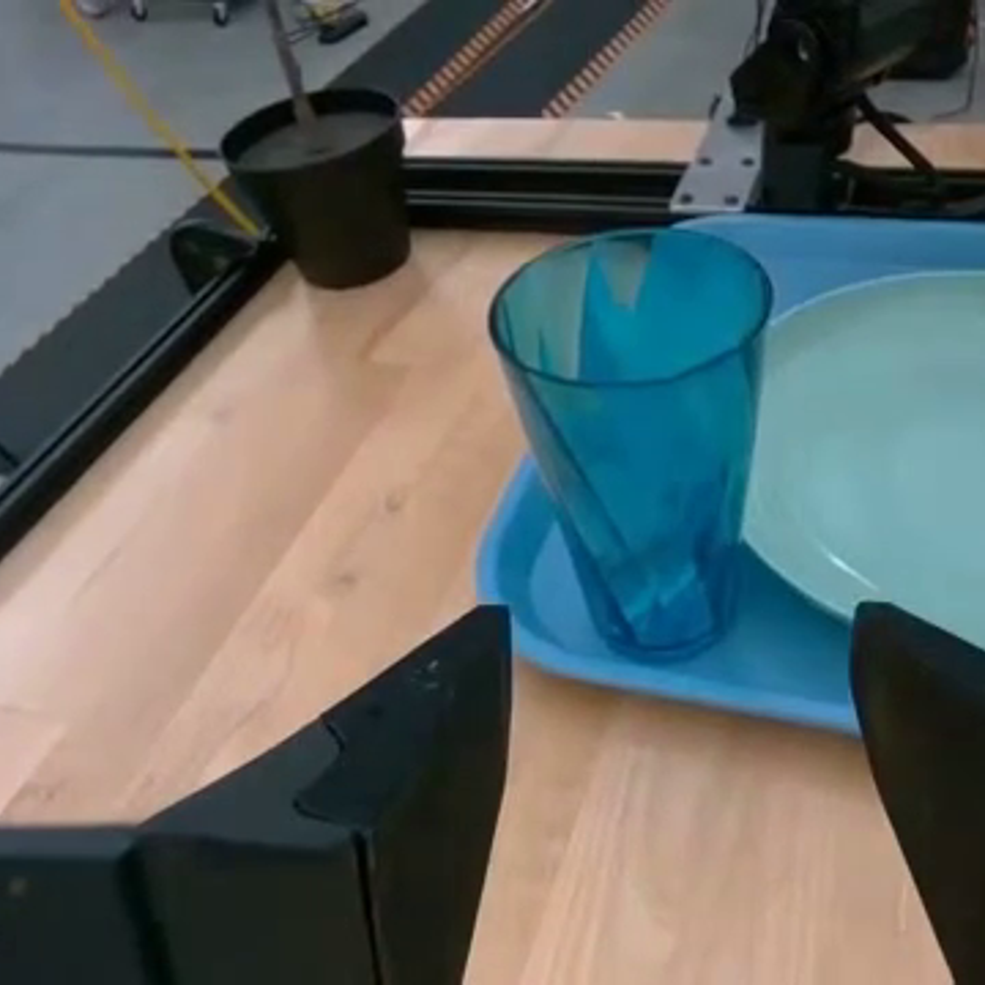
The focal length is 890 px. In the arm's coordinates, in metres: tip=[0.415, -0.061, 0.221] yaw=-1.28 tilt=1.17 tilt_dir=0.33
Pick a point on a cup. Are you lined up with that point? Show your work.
Cup: at (630, 316)
Going straight down, the gripper lands: below the picture
Gap right in the picture ≈ -0.005 m
Gap up in the picture ≈ 0.212 m
Picture right, in the arm's axes = (cos(yaw), sin(yaw)) = (cos(-1.28), sin(-1.28)) = (0.287, -0.958)
Picture up, in the arm's axes = (-sin(yaw), cos(yaw)) = (0.958, 0.287)
Move = gap right × picture right + gap up × picture up = -0.005 × (0.287, -0.958) + 0.212 × (0.958, 0.287) = (0.202, 0.066) m
Goal = tip + move = (0.415, -0.061) + (0.202, 0.066) = (0.617, 0.005) m
Distance to move = √(0.202² + 0.066²) = 0.213 m
Lined up (within 0.02 m)? 0.213 ≥ 0.02, so no
